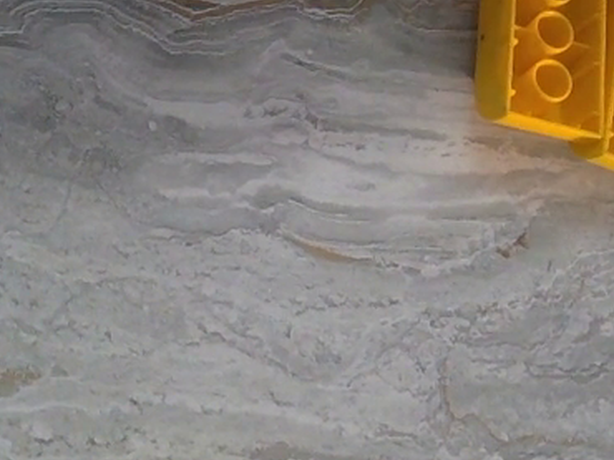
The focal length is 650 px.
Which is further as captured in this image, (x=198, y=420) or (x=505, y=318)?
(x=505, y=318)

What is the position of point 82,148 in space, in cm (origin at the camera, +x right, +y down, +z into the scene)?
(-6.0, -2.2, 17.3)

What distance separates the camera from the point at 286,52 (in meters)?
0.197

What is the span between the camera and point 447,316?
191mm

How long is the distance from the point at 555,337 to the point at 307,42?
11.6 cm

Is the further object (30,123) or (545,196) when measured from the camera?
(545,196)

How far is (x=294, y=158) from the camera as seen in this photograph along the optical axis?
0.190 metres

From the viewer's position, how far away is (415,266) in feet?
0.630

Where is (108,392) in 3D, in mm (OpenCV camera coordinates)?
(-50, 41, 159)

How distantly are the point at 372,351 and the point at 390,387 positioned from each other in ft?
0.037

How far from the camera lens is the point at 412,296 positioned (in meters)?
0.190

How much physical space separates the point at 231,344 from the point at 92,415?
1.57 inches

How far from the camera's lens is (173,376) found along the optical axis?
165 mm

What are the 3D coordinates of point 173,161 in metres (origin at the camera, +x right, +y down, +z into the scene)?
(-0.037, -0.019, 0.179)

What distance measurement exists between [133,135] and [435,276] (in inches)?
3.74

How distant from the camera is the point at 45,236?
0.164 m

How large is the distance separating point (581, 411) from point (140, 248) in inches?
5.43

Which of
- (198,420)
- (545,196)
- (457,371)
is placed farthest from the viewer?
(545,196)

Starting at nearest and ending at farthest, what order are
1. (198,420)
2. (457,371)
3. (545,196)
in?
(198,420)
(457,371)
(545,196)

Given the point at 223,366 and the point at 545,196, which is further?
the point at 545,196

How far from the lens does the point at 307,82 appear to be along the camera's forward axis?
0.646 ft

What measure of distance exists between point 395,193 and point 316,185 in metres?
0.025

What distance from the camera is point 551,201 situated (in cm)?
21.1
